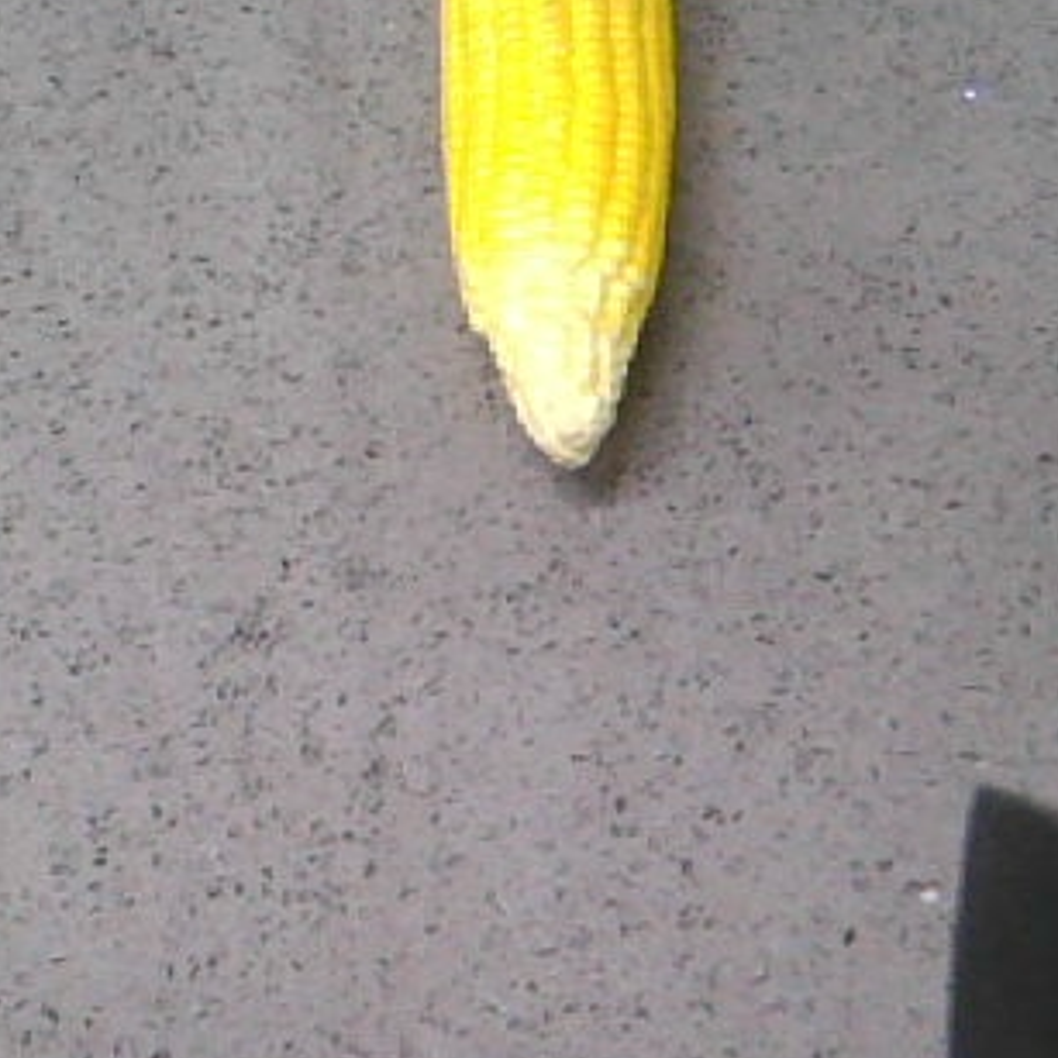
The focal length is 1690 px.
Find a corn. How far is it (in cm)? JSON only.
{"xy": [556, 43], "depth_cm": 32.8}
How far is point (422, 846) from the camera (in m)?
0.279
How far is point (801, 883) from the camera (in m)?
0.274
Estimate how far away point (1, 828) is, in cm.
28.3
